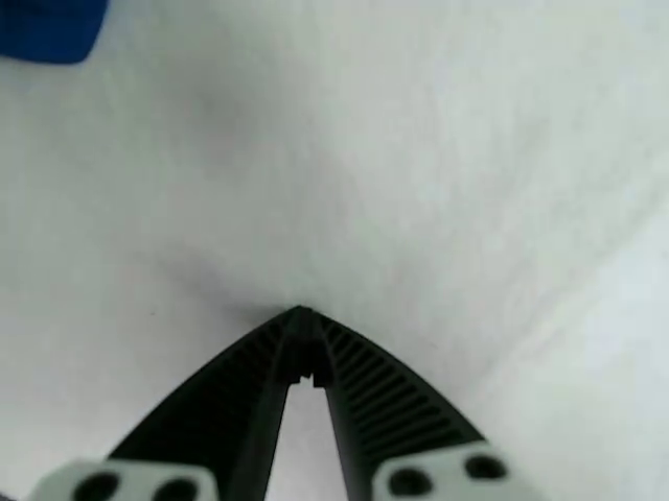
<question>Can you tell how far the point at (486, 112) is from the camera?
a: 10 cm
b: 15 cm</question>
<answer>a</answer>
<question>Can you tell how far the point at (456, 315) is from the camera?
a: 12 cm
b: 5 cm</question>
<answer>a</answer>
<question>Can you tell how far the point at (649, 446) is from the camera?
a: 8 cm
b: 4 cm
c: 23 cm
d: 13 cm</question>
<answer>d</answer>
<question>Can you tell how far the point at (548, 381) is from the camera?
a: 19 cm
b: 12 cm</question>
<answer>b</answer>
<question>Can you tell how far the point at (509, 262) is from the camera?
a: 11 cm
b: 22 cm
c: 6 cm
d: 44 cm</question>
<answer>a</answer>
